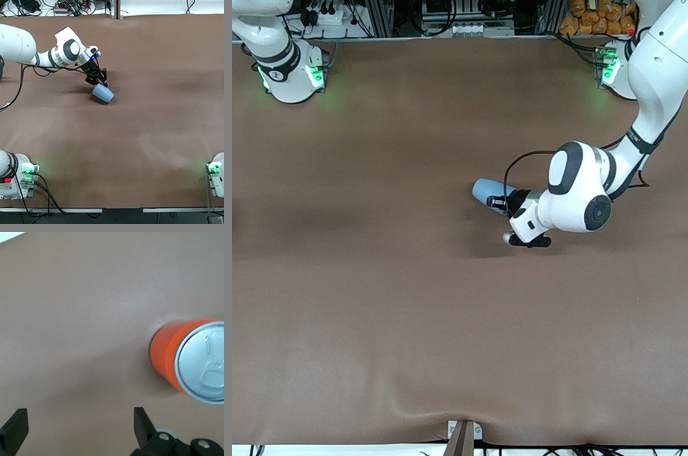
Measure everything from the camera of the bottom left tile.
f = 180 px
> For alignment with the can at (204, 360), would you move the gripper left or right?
That's right.
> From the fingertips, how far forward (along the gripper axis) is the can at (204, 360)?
Around 0.205 m to go.
